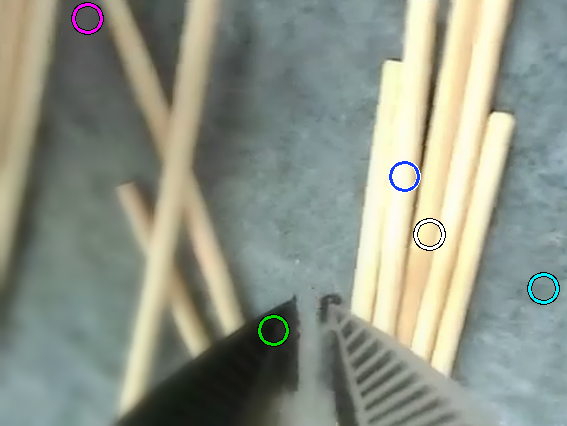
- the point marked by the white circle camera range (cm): 13.5
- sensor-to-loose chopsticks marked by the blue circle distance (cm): 13.0
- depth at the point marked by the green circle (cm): 12.2
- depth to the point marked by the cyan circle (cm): 13.9
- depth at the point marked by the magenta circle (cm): 13.1
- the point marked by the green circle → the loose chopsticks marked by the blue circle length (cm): 4.5
